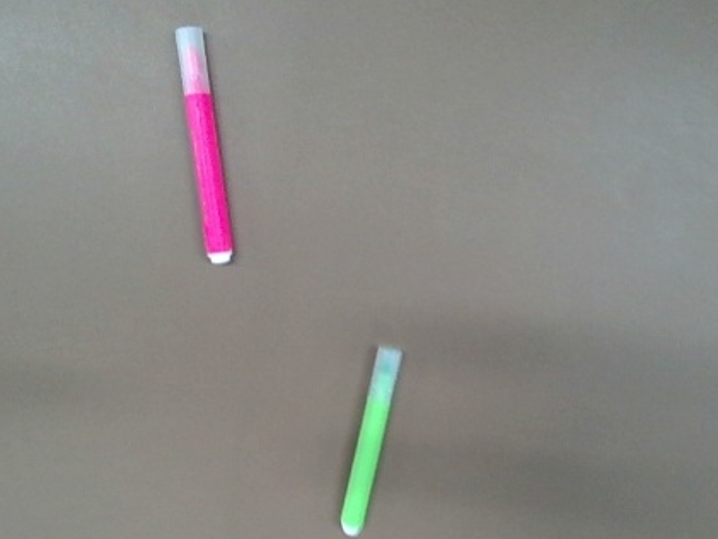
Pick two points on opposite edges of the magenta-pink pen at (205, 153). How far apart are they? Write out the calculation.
Actual size ≈ 13.4 cm
Edges: (188, 26), (221, 262)
Size in the image = sqrt((221 - 188)^2 + (262 - 26)^2) = 238 px
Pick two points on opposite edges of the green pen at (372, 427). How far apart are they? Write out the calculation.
Actual size ≈ 13.3 cm
Edges: (349, 534), (391, 346)
Size in the image = sqrt((391 - 349)^2 + (534 - 346)^2) = 193 px
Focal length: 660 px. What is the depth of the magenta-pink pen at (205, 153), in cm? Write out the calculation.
Distance = focal length * actual size / size in the image = 660 * 13.4 / 238 = 37.2 cm
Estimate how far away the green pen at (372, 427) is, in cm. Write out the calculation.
Distance = focal length * actual size / size in the image = 660 * 13.3 / 193 = 45.5 cm
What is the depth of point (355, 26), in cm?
37.7
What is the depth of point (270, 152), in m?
0.393
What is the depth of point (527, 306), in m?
0.421
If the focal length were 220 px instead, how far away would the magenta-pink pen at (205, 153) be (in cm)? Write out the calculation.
Distance = focal length * actual size / size in the image = 220 * 13.4 / 238 = 12.4 cm
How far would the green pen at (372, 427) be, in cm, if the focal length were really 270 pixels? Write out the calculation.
Distance = focal length * actual size / size in the image = 270 * 13.3 / 193 = 18.6 cm
